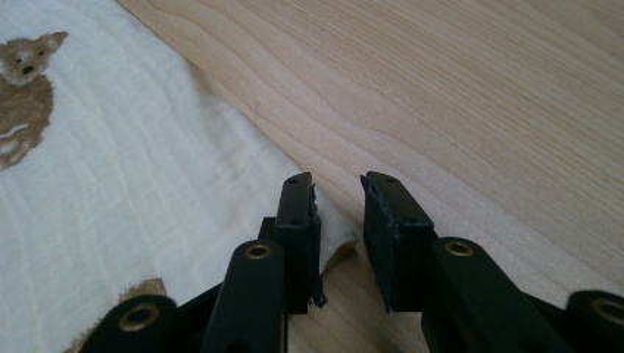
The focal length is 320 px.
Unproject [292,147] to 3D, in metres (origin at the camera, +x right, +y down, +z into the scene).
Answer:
(-0.007, -0.012, 0.130)

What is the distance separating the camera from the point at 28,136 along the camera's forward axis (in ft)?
0.48

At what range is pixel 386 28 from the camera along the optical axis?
0.497 feet

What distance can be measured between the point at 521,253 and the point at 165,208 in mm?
128

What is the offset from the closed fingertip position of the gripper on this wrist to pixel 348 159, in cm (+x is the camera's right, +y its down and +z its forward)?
(0.6, -1.5, 1.3)

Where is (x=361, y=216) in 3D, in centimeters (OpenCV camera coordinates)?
(1.6, 1.2, 9.9)

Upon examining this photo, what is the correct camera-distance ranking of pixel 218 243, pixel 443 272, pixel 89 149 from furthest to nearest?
pixel 89 149 > pixel 218 243 > pixel 443 272

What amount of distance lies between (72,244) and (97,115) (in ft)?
0.20

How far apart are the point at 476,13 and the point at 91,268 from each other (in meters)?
0.20

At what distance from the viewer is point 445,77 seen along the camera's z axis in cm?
13.7

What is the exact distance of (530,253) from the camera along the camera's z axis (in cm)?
10.4

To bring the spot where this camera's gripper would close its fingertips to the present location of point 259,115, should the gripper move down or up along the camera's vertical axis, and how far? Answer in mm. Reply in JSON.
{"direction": "up", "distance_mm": 35}

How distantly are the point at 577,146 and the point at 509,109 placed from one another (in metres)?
0.03

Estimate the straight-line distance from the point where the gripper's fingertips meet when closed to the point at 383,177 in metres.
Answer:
0.02

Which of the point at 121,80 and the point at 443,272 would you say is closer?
the point at 443,272

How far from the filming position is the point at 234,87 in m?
0.15

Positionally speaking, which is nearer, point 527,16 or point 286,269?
point 286,269

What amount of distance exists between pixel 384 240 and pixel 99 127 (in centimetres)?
13.8

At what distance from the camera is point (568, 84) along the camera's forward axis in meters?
0.13

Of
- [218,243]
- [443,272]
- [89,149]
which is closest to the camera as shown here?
[443,272]

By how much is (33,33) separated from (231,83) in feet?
0.42

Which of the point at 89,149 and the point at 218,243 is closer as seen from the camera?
the point at 218,243

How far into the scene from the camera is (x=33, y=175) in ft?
0.45

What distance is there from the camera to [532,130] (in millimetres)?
123

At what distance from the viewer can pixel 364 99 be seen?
0.14m

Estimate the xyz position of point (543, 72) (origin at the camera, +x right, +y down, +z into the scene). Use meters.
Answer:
(0.098, -0.044, 0.133)

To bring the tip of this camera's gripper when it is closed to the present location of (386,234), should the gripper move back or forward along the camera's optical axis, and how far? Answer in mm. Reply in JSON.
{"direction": "back", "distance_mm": 36}
